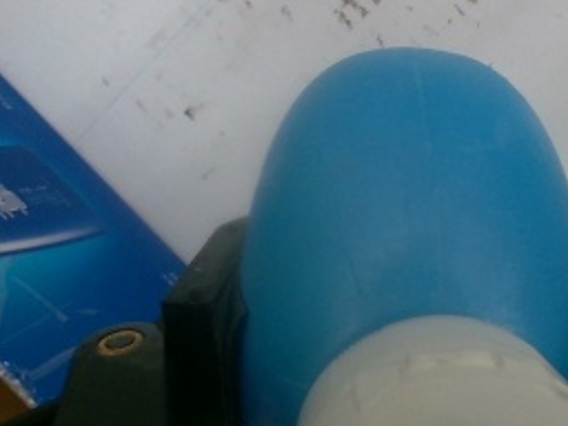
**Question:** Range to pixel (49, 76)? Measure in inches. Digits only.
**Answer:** 13.3

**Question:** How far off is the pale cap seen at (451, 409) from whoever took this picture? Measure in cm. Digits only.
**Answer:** 4.8

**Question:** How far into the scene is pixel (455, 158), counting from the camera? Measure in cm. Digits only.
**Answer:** 7.8

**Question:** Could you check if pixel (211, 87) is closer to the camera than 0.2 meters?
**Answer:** No

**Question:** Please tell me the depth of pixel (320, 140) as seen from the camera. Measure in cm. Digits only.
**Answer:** 8.4

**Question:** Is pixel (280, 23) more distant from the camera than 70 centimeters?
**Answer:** No

